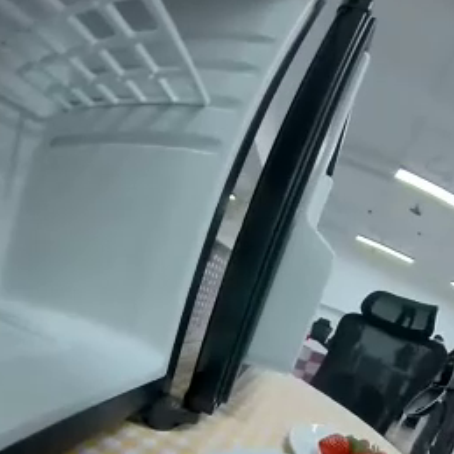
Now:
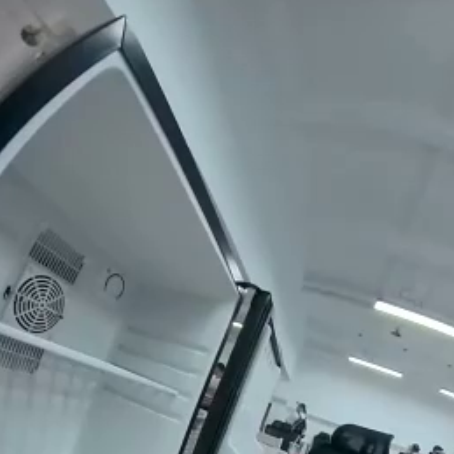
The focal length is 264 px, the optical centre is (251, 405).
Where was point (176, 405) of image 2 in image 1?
[206, 129]
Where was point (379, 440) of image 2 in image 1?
[418, 311]
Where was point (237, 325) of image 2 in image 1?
[323, 27]
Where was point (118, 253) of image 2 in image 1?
out of view
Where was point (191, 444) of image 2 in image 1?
[241, 209]
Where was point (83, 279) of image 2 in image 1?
out of view
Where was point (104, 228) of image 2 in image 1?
out of view
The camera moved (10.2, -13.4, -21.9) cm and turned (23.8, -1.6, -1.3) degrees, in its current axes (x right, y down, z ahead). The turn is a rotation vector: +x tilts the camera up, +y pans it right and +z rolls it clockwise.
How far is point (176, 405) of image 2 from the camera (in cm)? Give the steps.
In image 1: (206, 129)
Lens distortion: too large to triangulate
Estimated depth ≈ 43.6 cm
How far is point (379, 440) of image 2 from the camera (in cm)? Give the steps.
In image 1: (418, 311)
Lens distortion: too large to triangulate
Estimated depth ≈ 124.4 cm
